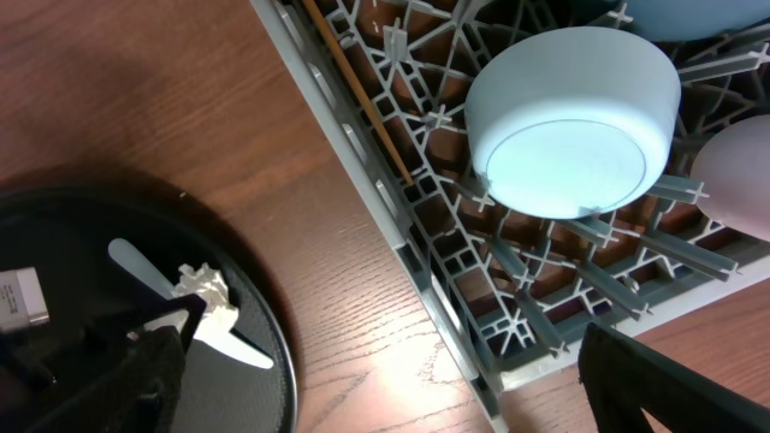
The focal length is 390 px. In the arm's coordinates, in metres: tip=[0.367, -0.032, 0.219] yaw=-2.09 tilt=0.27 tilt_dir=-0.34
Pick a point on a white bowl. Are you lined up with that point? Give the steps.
White bowl: at (573, 98)
Going straight down, the gripper lands at: (393, 239)
Error right in the image ≈ 0.084 m
Error up in the image ≈ 0.076 m
Image right, in the arm's axes = (cos(yaw), sin(yaw)) = (cos(-2.09), sin(-2.09)) = (-0.496, -0.868)
Image up, in the arm's axes = (-sin(yaw), cos(yaw)) = (0.868, -0.496)
Move = error right × image right + error up × image up = 0.084 × (-0.496, -0.868) + 0.076 × (0.868, -0.496) = (0.024, -0.111) m
New position = tip + move = (0.367, -0.032) + (0.024, -0.111) = (0.391, -0.143) m
Length of the move = √(0.024² + (-0.111)²) = 0.114 m
Lined up (within 0.02 m)? 0.114 ≥ 0.02, so no
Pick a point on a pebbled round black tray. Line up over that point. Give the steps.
Pebbled round black tray: at (63, 223)
Going straight down, the gripper lands at: (393, 239)
Error right in the image ≈ -0.289 m
Error up in the image ≈ -0.013 m (measured parallel to the ground, though from here the point appears above the landing spot)
Image right, in the arm's axes = (cos(yaw), sin(yaw)) = (cos(-2.09), sin(-2.09)) = (-0.496, -0.868)
Image up, in the arm's axes = (-sin(yaw), cos(yaw)) = (0.868, -0.496)
Move = error right × image right + error up × image up = -0.289 × (-0.496, -0.868) + (-0.013) × (0.868, -0.496) = (0.132, 0.257) m
New position = tip + move = (0.367, -0.032) + (0.132, 0.257) = (0.499, 0.225) m
Length of the move = √(0.132² + 0.257²) = 0.289 m
Already lined up (within 0.02 m)? 0.289 ≥ 0.02, so no
